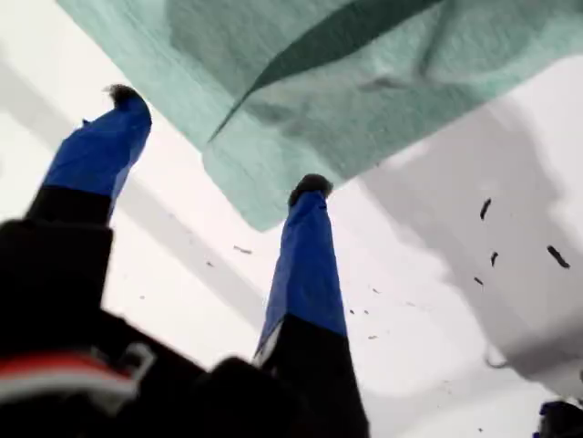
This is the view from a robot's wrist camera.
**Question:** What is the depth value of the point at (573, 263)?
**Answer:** Around 19.1 cm.

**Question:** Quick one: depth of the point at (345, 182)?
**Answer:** Around 20.4 cm.

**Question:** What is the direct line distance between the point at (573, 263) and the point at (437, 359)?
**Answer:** Around 10.8 cm.

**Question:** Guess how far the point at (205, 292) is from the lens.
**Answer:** Around 30.6 cm.

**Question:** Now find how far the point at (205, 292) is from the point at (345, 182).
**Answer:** Around 14.8 cm.

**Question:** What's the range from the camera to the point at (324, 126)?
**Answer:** Around 18.9 cm.

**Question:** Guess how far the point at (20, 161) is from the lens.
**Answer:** Around 27.3 cm.

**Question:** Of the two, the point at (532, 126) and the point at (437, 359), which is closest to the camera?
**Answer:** The point at (532, 126).

